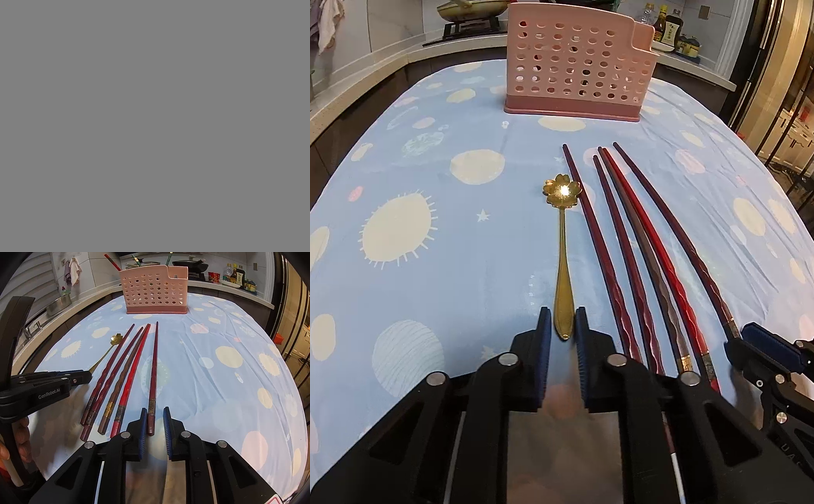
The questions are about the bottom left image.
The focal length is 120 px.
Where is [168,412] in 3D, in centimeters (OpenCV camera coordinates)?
(1.2, 2.8, 11.0)

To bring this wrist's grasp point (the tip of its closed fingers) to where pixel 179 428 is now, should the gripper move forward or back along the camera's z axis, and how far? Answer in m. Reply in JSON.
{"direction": "back", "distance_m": 0.043}

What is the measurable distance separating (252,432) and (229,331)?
22.4 cm

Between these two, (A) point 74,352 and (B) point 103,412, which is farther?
(A) point 74,352

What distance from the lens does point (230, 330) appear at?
0.223 m

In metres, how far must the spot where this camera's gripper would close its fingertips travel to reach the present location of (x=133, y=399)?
0.032

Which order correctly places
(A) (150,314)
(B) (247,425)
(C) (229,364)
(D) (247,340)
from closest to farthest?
(B) (247,425)
(C) (229,364)
(D) (247,340)
(A) (150,314)

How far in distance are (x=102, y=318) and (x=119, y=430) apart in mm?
362

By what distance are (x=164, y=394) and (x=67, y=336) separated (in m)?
0.376

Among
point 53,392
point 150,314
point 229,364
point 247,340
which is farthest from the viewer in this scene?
point 150,314

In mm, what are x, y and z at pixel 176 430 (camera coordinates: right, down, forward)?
(16, 36, 84)

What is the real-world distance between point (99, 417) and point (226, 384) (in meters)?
0.165

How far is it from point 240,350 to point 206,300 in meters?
0.356

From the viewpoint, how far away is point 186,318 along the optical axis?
10.29 inches

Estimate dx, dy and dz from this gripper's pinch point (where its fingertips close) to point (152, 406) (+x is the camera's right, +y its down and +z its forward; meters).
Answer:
(-0.004, -0.010, 0.001)

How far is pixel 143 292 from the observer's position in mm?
255

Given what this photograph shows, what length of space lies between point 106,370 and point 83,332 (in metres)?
0.214

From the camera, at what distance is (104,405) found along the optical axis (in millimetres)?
136

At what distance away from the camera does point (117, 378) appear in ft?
0.526

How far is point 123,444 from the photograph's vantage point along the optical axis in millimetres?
68

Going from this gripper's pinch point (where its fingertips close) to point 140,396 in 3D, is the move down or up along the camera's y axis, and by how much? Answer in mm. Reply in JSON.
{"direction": "up", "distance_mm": 20}

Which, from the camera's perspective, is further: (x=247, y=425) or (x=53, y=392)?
(x=247, y=425)

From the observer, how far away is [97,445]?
6.5cm

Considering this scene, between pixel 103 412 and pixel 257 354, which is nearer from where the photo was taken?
pixel 103 412

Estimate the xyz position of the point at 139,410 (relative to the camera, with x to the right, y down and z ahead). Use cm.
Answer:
(-1.8, 3.1, 12.9)

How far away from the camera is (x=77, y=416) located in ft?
0.422

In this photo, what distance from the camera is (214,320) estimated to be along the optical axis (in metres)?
0.257
